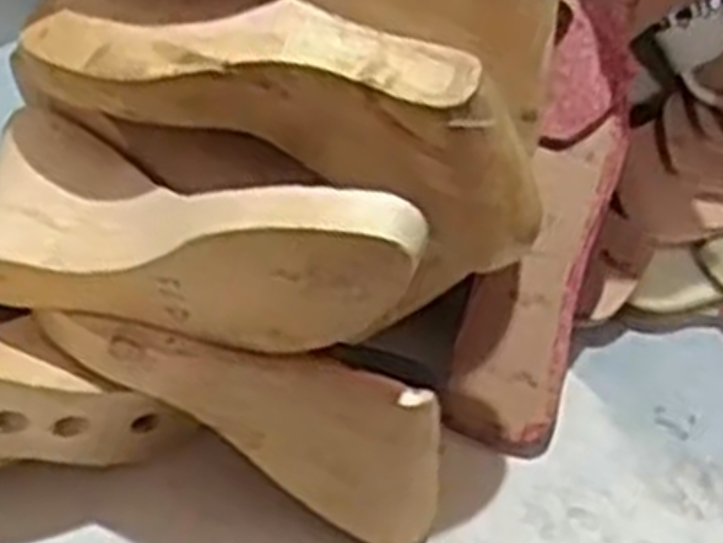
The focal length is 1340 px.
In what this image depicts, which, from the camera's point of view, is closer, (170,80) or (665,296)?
(170,80)

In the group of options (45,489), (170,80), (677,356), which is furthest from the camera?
(677,356)

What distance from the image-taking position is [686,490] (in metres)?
0.673

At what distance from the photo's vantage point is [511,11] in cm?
60.4

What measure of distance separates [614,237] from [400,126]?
0.244 metres

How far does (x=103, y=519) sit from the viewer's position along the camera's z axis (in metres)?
0.675

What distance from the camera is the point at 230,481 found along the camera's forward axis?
0.668 metres

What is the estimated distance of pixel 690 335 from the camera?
762mm

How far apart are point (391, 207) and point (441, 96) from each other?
4.9 cm

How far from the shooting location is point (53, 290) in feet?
1.991

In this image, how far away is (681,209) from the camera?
77.7 centimetres

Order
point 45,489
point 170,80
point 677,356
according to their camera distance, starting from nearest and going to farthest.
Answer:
point 170,80
point 45,489
point 677,356

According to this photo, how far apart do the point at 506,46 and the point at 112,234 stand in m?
0.194

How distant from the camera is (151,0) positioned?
0.604 m

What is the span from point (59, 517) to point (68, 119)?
19.9 centimetres

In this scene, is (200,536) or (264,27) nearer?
(264,27)

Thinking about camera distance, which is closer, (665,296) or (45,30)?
(45,30)

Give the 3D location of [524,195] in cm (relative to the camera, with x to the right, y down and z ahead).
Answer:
(6.9, -3.2, 57.2)

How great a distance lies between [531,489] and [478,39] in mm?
227

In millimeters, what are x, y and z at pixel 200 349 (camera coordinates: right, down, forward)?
(-73, 35, 605)

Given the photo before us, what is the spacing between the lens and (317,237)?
1.786 feet

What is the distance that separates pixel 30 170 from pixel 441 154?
203 millimetres

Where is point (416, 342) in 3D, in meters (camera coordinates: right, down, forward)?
(0.029, 0.037, 0.702)
